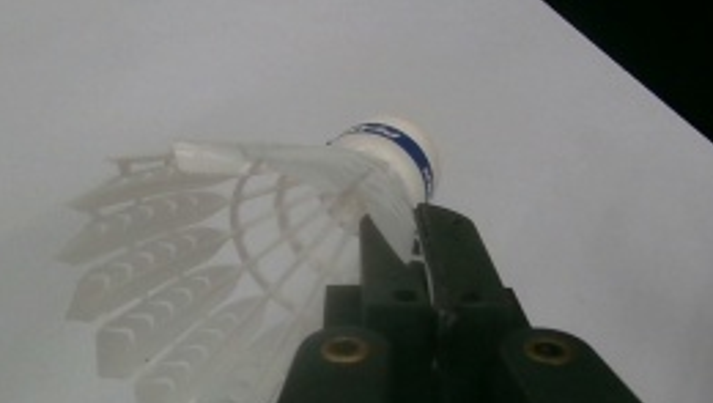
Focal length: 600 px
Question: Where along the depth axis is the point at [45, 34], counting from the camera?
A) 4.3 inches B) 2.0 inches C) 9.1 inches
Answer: C)

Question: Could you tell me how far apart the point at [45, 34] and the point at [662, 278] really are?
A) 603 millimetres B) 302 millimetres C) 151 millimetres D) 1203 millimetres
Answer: B)

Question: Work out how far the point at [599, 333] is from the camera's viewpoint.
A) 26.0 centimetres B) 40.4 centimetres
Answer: A)

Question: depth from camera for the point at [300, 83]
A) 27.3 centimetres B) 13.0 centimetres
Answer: A)

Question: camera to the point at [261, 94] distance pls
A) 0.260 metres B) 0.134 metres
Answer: A)

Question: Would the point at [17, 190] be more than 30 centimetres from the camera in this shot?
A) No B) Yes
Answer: A)

